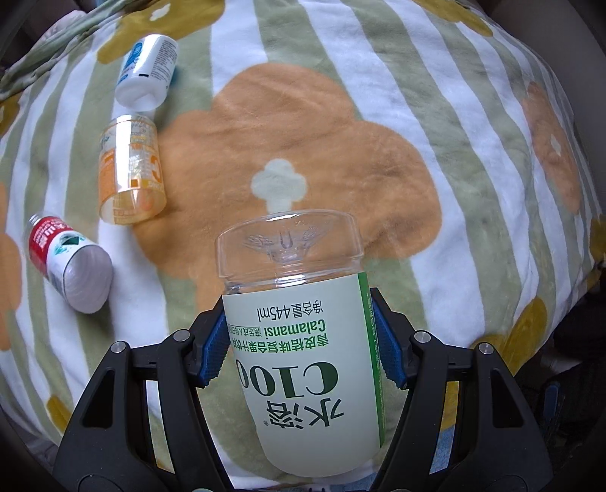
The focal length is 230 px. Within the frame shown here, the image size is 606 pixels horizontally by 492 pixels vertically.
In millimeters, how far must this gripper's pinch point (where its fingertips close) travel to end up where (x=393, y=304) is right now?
91

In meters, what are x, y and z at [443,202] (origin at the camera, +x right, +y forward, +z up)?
(0.137, 0.194, 0.032)

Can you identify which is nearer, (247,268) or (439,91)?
(247,268)

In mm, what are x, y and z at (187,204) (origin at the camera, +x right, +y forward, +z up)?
(-92, 174, 26)

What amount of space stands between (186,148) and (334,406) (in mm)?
212

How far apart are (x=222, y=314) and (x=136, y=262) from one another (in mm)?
125

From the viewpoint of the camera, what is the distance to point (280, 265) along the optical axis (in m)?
0.081

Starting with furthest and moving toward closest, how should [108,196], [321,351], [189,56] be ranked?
1. [189,56]
2. [108,196]
3. [321,351]

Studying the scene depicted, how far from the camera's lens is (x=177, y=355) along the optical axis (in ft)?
0.210

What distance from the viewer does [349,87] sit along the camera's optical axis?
0.667ft

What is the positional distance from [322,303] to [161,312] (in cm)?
15.2

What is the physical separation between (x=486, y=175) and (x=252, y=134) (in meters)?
0.263

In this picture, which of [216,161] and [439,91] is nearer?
[216,161]

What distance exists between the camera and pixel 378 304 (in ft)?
0.314

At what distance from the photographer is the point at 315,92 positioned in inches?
7.82

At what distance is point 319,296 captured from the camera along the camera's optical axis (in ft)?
0.247

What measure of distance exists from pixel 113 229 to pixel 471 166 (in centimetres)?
37.4

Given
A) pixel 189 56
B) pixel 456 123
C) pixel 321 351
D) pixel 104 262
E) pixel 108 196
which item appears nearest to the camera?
pixel 321 351

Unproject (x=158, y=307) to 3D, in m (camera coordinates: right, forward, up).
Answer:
(-0.116, 0.159, -0.058)

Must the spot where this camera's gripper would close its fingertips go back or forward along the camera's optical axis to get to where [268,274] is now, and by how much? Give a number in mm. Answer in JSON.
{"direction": "back", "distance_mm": 49}

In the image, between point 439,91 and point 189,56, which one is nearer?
point 189,56

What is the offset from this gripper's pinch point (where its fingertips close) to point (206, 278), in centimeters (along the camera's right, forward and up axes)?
(-7.2, 3.7, 0.2)

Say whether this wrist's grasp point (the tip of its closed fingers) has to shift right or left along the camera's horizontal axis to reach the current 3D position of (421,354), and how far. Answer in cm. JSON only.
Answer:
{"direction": "right", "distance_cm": 4.3}

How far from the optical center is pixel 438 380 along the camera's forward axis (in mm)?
53

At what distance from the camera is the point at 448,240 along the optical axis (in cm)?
18.8

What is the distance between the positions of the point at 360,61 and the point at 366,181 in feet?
0.515

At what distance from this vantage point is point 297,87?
0.198 m
